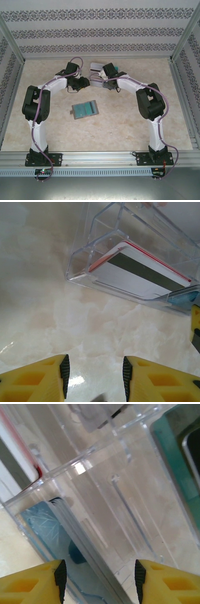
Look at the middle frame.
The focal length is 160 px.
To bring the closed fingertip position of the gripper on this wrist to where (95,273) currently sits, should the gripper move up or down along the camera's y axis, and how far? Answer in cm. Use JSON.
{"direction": "up", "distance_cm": 5.6}

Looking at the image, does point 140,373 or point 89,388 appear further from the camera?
point 89,388

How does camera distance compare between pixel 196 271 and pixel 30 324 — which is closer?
pixel 30 324

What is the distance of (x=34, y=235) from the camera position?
0.117 metres

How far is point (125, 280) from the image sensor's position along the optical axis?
0.137m

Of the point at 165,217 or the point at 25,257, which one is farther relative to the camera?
the point at 165,217

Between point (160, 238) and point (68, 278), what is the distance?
0.426 feet

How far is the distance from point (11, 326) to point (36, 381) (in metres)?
0.061

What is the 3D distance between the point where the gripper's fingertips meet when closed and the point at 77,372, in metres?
0.071

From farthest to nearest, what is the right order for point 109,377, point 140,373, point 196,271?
1. point 196,271
2. point 109,377
3. point 140,373

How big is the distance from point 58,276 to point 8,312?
0.046 m

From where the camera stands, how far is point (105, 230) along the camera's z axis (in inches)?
5.97

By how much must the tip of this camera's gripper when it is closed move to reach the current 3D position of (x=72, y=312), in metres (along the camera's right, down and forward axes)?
(-0.022, -0.026, 0.050)

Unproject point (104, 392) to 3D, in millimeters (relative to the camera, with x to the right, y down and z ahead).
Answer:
(5, 99, 178)

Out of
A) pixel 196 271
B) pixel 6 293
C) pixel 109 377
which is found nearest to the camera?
pixel 6 293

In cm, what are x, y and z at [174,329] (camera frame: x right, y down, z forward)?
(11.0, 4.1, 24.3)

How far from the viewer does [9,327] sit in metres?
0.116

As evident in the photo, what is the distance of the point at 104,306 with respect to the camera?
6.38 inches

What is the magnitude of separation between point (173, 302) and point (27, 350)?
15.4cm

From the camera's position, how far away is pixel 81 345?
153mm

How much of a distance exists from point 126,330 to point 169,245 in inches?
4.78

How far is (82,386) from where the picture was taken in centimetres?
16.0

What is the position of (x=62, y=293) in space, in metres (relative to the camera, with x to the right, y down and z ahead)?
(-0.031, -0.007, 0.136)

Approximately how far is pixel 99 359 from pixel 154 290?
3.47 inches

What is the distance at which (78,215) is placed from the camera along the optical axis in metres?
0.135

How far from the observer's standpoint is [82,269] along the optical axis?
14.3 cm

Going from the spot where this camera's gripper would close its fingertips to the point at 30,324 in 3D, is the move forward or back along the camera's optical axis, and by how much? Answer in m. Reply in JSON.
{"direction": "forward", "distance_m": 0.031}
